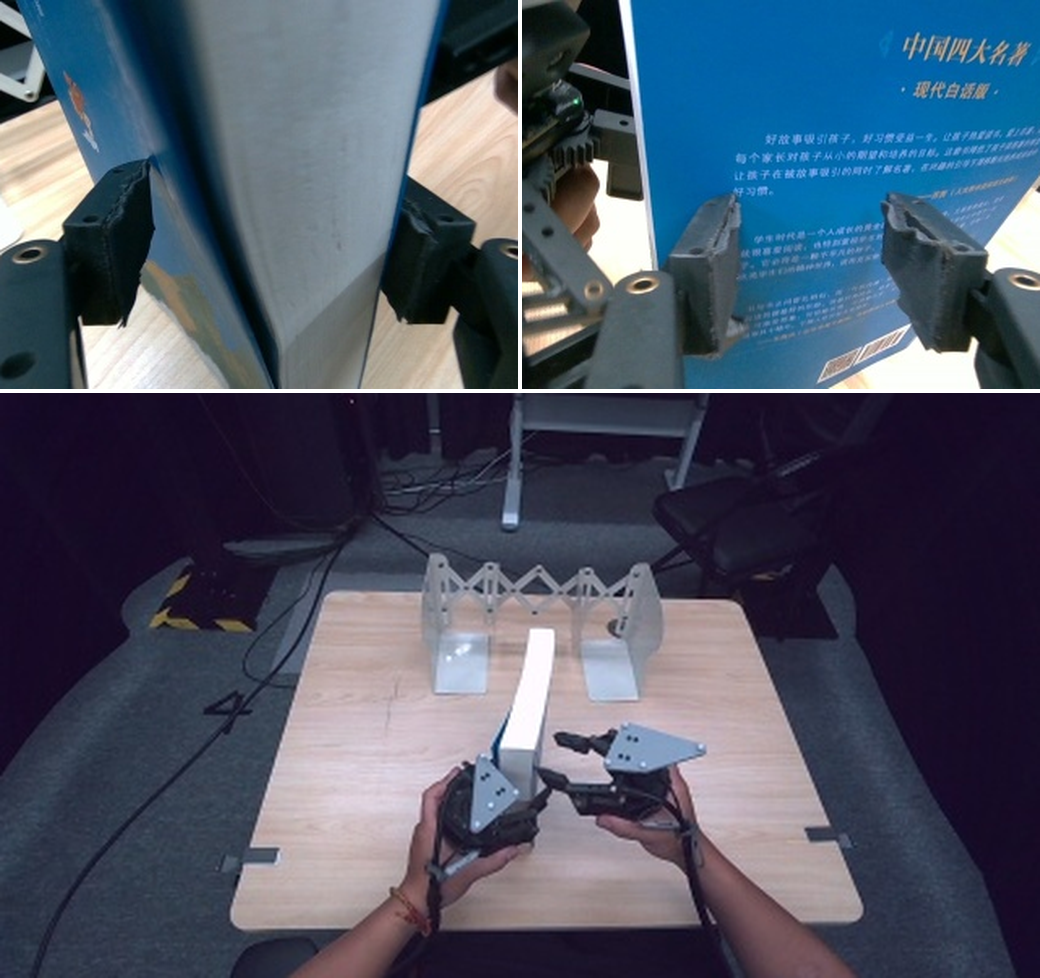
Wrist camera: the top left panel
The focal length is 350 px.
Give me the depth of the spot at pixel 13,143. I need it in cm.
That's 38.2cm.
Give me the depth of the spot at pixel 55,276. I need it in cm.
That's 6.1cm.
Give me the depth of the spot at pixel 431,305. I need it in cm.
That's 8.0cm.
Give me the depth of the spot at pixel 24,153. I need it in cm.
That's 36.5cm.
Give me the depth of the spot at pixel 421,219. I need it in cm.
That's 8.0cm.
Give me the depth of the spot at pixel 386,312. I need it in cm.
That's 20.9cm.
